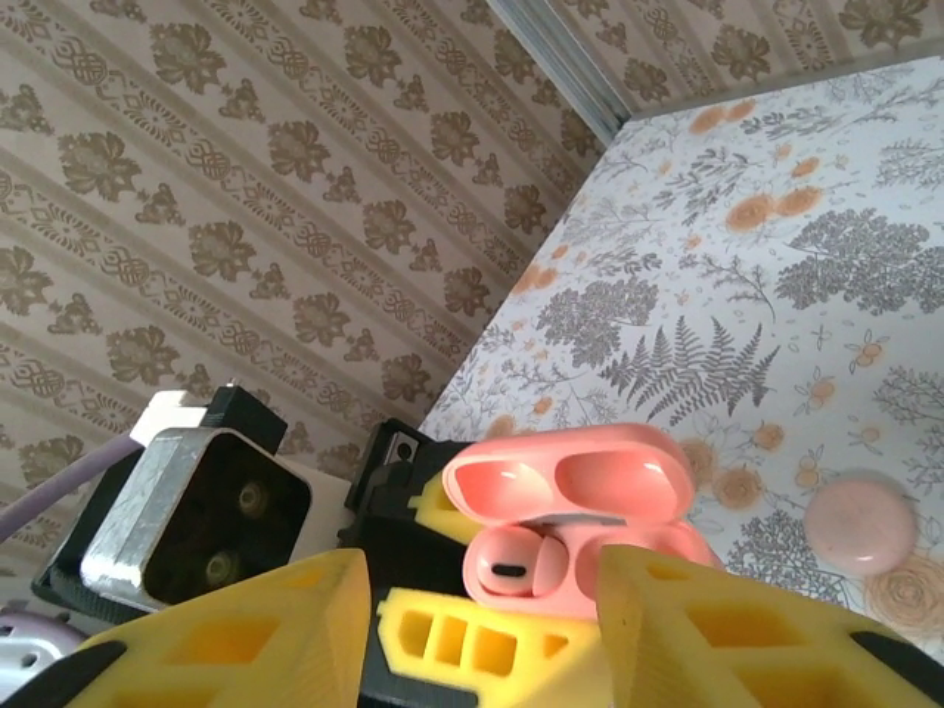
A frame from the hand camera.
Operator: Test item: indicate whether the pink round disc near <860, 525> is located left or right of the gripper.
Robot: right
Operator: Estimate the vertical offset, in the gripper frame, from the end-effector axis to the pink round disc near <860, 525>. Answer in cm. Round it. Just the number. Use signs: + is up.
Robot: -13
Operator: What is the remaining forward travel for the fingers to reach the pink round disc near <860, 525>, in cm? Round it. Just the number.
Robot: 15
